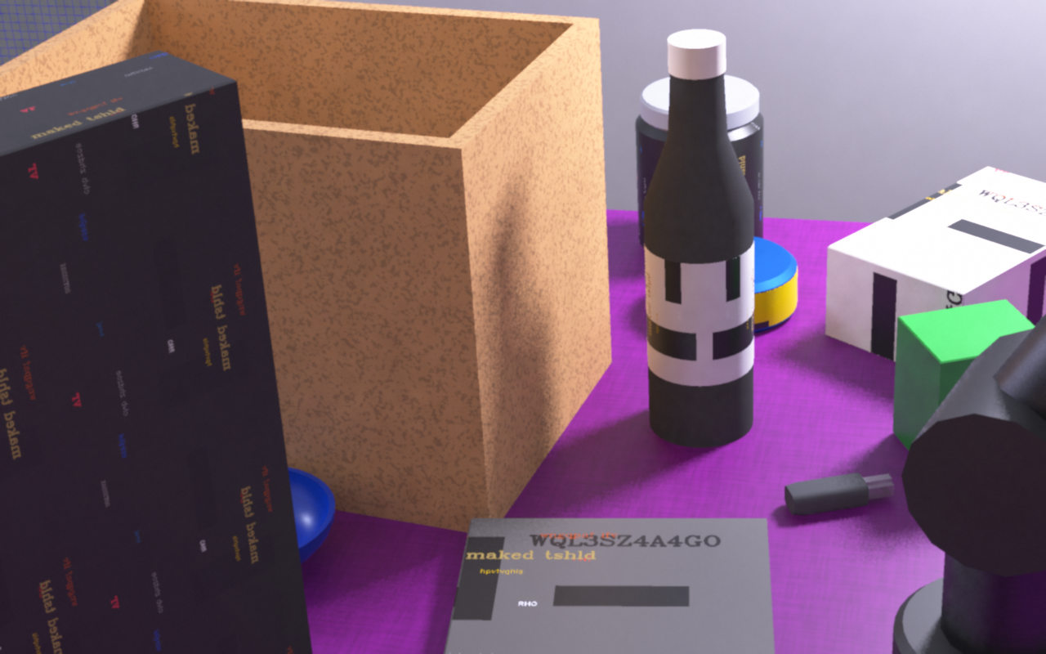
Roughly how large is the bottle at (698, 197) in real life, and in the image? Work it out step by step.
Physical span: about 23.6 cm
Opposite edges: (698, 29), (698, 447)
Apparent span = 447 - 29 = 418 px
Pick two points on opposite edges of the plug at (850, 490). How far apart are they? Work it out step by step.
Physical span: about 5.9 cm
Opposite edges: (785, 500), (892, 484)
Apparent span = sqrt((892 - 785)^2 + (500 - 484)^2) = 108 px
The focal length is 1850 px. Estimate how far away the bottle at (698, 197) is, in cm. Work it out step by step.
Depth = focal length * physical span / apparent span = 1850 * 23.6 / 418 = 104.4 cm
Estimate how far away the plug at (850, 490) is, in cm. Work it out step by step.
Depth = focal length * physical span / apparent span = 1850 * 5.9 / 108 = 101.1 cm
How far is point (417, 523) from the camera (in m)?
0.99
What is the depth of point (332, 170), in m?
0.91
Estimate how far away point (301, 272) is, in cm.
94.5
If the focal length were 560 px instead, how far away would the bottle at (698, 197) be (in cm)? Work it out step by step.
Depth = focal length * physical span / apparent span = 560 * 23.6 / 418 = 31.6 cm
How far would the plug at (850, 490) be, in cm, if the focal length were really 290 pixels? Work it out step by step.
Depth = focal length * physical span / apparent span = 290 * 5.9 / 108 = 15.8 cm
